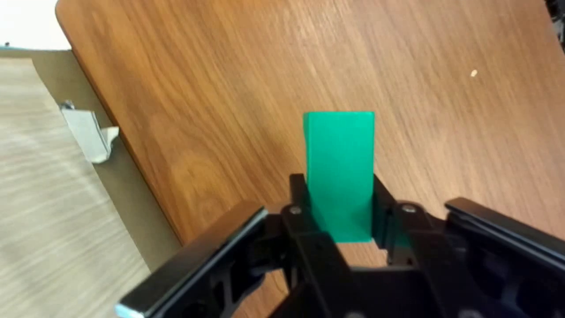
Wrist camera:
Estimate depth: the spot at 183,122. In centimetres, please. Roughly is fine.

I'd say 26cm.

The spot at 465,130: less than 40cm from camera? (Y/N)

Y

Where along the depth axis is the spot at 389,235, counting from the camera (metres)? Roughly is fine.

About 0.13m from the camera.

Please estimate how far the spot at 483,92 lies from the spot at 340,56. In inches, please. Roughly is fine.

5in

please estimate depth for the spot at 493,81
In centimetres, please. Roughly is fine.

Looks like 27cm.

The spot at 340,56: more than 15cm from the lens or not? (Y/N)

Y

